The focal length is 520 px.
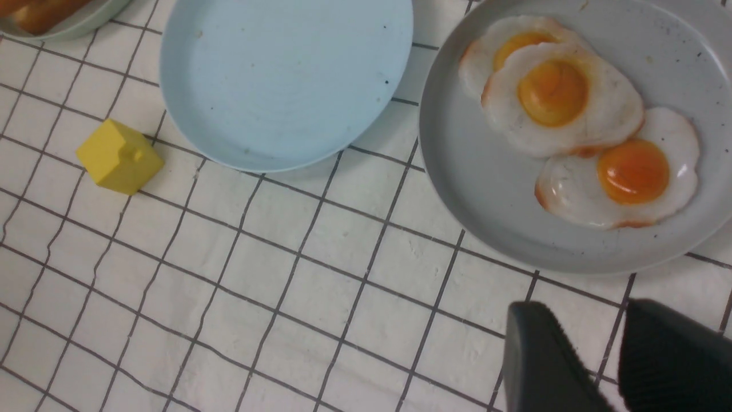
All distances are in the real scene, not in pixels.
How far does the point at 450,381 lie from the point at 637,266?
4.79 inches

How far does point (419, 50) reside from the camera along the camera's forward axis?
0.349 m

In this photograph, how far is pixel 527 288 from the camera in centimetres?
30.2

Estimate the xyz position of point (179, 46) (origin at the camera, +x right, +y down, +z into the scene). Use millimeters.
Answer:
(-149, -127, 392)

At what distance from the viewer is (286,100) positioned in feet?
1.204

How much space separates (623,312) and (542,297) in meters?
0.043

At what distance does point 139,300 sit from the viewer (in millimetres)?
369

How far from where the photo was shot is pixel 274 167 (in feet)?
1.138

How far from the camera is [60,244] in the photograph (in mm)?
398

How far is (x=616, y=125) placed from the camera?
290mm

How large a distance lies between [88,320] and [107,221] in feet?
0.239

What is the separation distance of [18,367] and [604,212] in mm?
423

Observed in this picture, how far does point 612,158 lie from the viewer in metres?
0.294

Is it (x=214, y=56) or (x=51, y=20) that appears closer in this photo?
(x=214, y=56)

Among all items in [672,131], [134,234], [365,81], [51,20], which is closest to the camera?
[672,131]

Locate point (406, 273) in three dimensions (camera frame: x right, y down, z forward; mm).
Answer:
(18, 36, 323)

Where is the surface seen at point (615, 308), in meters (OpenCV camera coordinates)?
(0.132, 0.051, 0.288)

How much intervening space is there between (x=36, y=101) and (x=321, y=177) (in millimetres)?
267

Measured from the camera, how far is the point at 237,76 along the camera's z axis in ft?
1.252

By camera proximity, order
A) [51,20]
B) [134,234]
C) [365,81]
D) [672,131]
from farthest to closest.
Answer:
[51,20] > [134,234] > [365,81] > [672,131]

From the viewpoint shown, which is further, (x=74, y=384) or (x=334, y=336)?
(x=74, y=384)

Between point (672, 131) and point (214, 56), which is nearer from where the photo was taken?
point (672, 131)

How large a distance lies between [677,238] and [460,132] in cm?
13.5
